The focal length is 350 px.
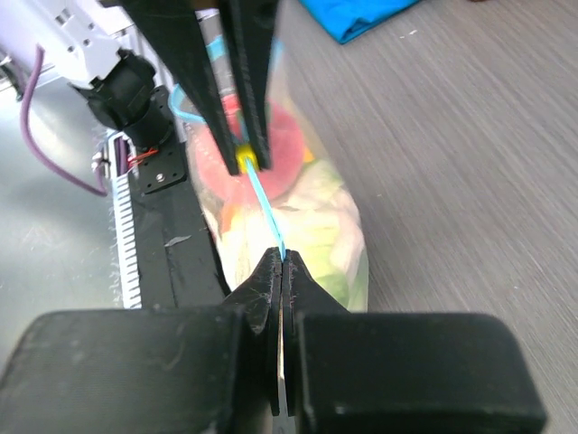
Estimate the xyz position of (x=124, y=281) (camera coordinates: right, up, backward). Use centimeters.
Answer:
(-21.3, -8.3, -45.1)

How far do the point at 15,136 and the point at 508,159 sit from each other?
2.570 ft

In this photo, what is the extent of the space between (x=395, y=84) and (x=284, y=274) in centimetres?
44.7

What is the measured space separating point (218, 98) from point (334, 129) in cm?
35.5

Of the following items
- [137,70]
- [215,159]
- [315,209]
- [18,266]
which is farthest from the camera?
[18,266]

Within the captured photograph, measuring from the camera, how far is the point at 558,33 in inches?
18.11

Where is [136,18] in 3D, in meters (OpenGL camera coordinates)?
(-0.047, 0.060, -0.106)

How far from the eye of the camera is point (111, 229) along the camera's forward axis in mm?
491

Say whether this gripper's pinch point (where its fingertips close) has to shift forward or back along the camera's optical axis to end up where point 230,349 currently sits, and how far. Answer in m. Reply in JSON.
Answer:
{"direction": "back", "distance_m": 0.111}

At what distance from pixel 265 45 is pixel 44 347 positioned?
0.121m

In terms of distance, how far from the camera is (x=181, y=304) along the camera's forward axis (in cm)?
42.1

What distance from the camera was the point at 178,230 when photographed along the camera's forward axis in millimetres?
466

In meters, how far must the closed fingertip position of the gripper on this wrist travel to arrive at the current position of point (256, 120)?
0.060

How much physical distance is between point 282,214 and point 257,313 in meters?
0.150

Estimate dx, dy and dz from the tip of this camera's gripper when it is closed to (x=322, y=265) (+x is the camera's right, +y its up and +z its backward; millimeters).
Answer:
(24, -13, -79)

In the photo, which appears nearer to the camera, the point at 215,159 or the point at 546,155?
the point at 215,159

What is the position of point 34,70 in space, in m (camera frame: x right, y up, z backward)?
(-0.280, 0.159, -0.383)

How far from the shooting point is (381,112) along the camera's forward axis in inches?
18.56

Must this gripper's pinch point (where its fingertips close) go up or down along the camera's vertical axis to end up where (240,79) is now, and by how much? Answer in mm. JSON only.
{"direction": "up", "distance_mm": 71}

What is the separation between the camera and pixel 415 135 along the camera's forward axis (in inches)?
17.52

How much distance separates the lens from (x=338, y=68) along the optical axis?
522 millimetres

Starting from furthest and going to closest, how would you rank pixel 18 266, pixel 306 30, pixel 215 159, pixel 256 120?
pixel 306 30, pixel 18 266, pixel 215 159, pixel 256 120

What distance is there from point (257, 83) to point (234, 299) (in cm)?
8.8

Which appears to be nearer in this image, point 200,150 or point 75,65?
point 200,150

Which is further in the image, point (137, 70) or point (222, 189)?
point (137, 70)

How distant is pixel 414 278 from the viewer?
0.374 meters

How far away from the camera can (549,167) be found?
39.0cm
